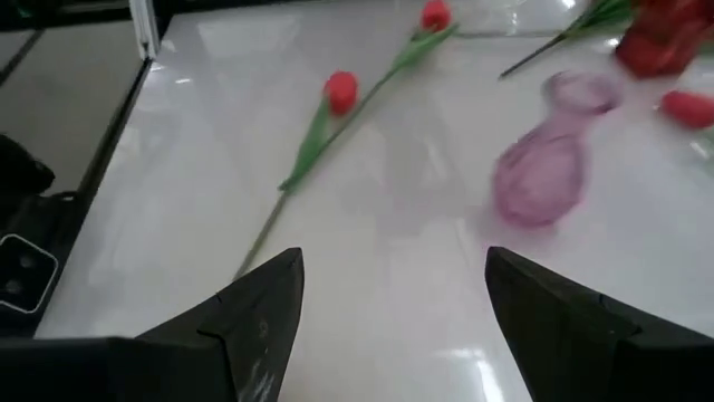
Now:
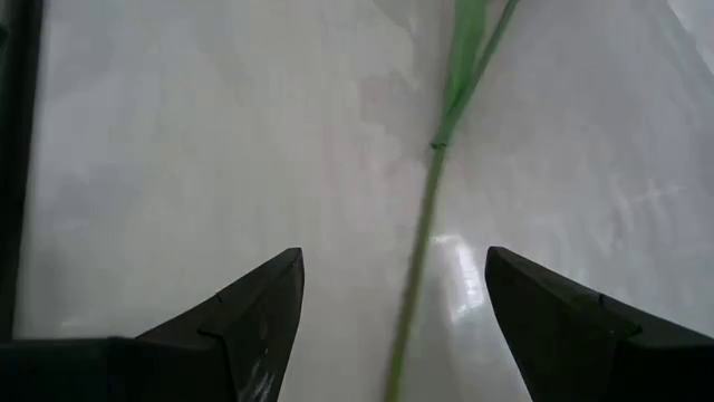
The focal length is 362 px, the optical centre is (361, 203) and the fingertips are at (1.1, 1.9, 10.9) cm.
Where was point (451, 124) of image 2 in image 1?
[296, 179]
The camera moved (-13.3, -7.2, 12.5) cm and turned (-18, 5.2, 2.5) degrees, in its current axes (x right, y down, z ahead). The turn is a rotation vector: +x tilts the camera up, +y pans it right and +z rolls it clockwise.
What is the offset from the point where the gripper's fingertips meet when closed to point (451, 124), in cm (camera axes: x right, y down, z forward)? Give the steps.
In image 1: (296, 179)
Lens distortion: small
Without the rotation = (296, 179) rotated by (18, -5.2, -2.5) degrees = (251, 60)
Shift in x = 251 - 451 = -200 px
Pixels from centre = 251 - 361 = -110 px
Depth = (focal length * move right - pixels from centre * move ahead) / shift = (362 * (-13.3) - (-110) * 12.5) / (-200) = (-4814.6 - (-1375)) / (-200) = -3439.6 / (-200) = 17.2 cm
Right of the camera = (x - centre x) * depth / focal length = (451 - 361) * 17.2 / 362 = 4.3 cm
Down from the camera = (y - centre y) * depth / focal length = (124 - 203) * 17.2 / 362 = -3.8 cm
From the fingertips = (right, down, depth) - fingertips = (4.3, -3.8, 17.2) - (1.1, 1.9, 10.9) = (3.2, -5.7, 6.3) cm
Would the fingertips close on that exact spot? no
